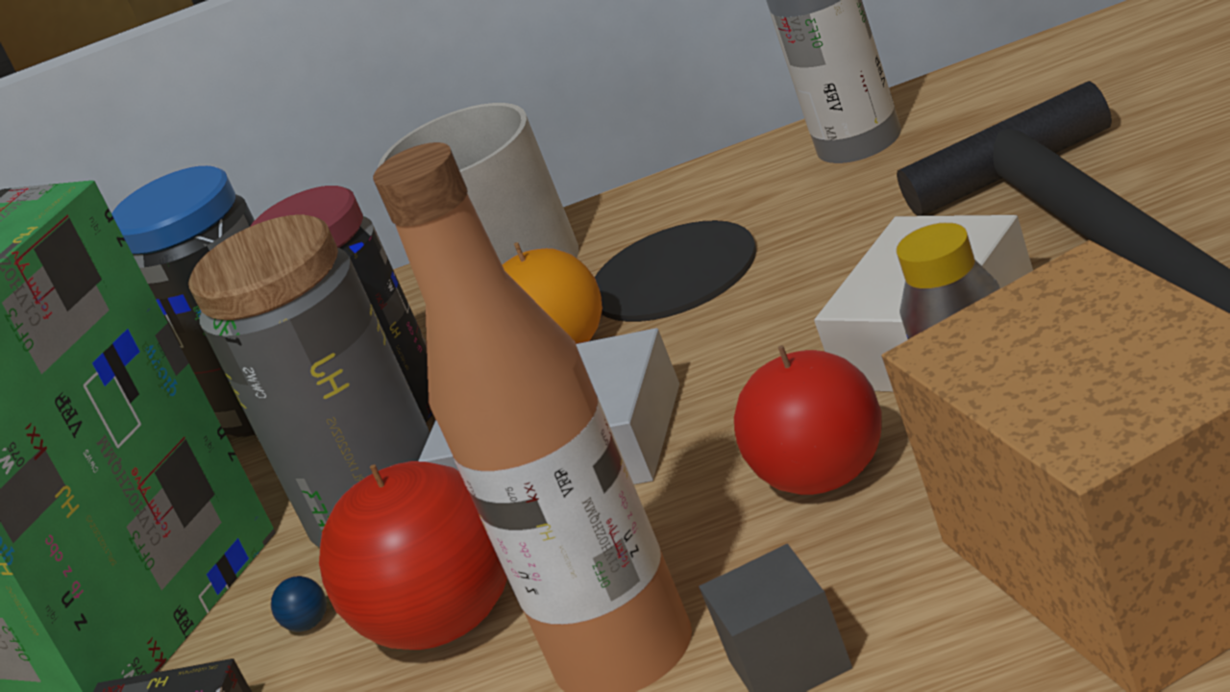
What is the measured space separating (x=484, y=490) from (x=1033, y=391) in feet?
0.680

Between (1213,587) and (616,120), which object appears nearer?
(1213,587)

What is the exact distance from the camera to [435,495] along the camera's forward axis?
0.905 meters

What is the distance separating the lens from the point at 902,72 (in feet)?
4.954

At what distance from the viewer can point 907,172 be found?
1101mm

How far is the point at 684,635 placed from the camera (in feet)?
2.870

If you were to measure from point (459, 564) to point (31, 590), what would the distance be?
0.189 m

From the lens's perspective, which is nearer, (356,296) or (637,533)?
(637,533)

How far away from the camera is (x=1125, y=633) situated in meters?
0.748

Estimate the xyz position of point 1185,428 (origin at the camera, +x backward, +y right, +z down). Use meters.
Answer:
(-0.729, 0.191, 0.027)

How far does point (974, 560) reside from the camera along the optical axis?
85.2cm

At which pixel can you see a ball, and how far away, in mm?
[298, 604], 966 mm

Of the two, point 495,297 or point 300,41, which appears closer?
point 495,297

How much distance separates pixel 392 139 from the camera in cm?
149.2

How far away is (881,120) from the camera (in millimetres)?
1186

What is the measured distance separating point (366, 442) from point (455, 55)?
0.535 metres

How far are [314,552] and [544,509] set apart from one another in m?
0.249

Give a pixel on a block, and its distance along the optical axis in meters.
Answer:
(776, 624), 0.812 meters

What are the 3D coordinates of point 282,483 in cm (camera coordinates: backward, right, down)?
(-101.5, -15.5, 6.4)
